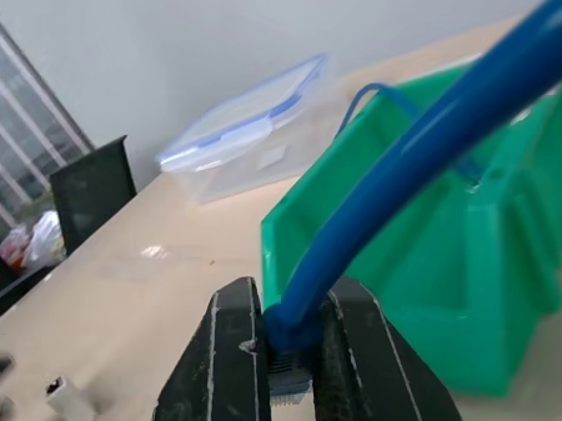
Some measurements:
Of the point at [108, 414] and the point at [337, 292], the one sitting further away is the point at [108, 414].
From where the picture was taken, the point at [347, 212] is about 2.4 in away.
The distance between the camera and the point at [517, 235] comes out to 7.4 in.
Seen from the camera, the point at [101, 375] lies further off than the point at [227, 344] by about 11.4 in.
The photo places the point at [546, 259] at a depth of 7.7 in.
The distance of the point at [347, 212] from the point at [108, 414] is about 12.2 in.
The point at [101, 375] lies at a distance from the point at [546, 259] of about 12.1 in.
